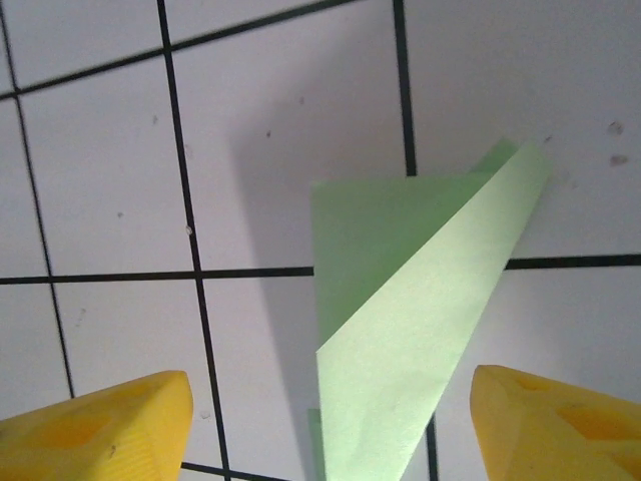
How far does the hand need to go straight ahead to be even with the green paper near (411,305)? 4 centimetres.
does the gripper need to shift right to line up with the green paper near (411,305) Yes.
